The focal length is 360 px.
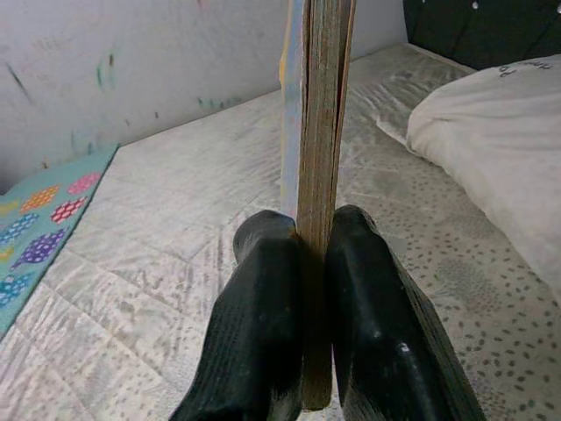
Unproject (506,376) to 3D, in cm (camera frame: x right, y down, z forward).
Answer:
(26.4, 19.8, 41.7)

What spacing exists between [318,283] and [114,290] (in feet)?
2.629

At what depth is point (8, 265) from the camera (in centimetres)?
100.4

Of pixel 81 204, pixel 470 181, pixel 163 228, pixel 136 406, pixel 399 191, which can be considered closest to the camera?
pixel 136 406

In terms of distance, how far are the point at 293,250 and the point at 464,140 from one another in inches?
25.14

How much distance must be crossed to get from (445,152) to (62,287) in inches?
35.62

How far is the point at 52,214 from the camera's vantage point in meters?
1.178

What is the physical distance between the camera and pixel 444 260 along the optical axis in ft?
1.866

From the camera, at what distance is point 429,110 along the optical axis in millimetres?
724

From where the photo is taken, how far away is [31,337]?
74.3 centimetres

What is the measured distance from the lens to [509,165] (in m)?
0.517

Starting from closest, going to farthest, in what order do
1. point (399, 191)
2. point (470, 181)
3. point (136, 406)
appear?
1. point (136, 406)
2. point (470, 181)
3. point (399, 191)

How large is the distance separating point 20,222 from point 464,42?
153.5 cm

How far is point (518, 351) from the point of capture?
43.4cm

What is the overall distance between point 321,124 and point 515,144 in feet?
1.852

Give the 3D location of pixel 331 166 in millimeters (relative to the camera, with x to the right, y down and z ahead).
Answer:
(11, -9, 79)

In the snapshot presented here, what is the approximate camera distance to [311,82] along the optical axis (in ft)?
0.250

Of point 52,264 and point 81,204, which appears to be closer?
point 52,264

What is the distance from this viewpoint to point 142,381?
1.866 feet

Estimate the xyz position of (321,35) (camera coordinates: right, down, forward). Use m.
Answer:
(0.008, -0.036, 0.074)

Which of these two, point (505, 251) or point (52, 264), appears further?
point (52, 264)

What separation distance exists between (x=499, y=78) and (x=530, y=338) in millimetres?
468

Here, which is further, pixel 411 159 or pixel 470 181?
pixel 411 159
